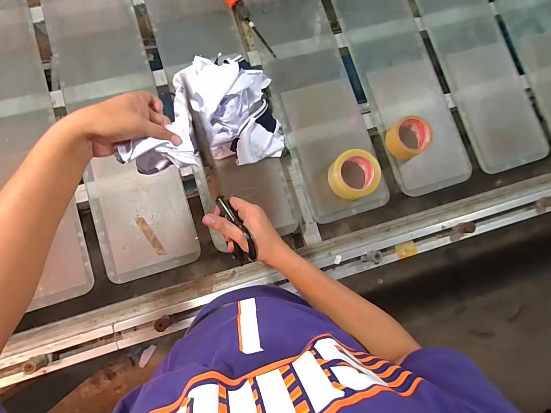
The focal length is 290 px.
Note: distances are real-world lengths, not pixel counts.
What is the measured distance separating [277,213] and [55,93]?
564 millimetres

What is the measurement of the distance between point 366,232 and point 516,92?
1.711 ft

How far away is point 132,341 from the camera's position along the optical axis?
565 millimetres

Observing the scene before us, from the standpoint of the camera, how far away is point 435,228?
642mm

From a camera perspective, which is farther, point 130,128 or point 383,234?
point 383,234

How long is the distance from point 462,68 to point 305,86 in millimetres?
405

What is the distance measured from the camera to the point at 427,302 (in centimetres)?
138.0

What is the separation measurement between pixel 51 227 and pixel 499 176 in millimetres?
1679

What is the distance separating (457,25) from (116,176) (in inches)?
35.52

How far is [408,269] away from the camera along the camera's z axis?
1.37 meters

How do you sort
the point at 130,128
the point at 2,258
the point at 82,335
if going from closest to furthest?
the point at 2,258, the point at 130,128, the point at 82,335

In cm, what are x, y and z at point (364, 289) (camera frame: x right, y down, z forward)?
(43.6, 40.7, 139.9)

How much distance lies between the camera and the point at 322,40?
70.1 centimetres

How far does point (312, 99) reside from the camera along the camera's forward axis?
67.8 centimetres

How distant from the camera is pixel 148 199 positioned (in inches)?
24.79

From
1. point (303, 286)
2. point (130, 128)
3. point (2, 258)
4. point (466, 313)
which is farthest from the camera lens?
point (466, 313)

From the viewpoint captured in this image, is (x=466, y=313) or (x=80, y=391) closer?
(x=80, y=391)

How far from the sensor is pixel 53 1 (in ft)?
2.12

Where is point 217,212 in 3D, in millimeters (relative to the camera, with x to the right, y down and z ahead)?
(-93, 9, 457)

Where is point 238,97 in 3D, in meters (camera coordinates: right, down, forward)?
(-0.080, -0.233, 0.613)

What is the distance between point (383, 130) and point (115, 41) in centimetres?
65.3

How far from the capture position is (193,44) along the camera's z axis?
68.1cm
